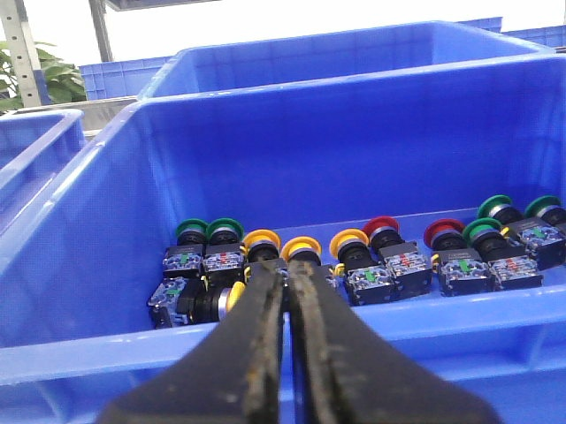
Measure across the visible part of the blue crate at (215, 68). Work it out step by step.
True span: about 43.4 cm
Edges: (155, 75), (502, 36)
Apparent span = sqrt((502 - 155)^2 + (75 - 36)^2) = 349 px
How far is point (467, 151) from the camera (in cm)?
45.1
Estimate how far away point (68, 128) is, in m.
0.376
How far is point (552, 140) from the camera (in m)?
0.440
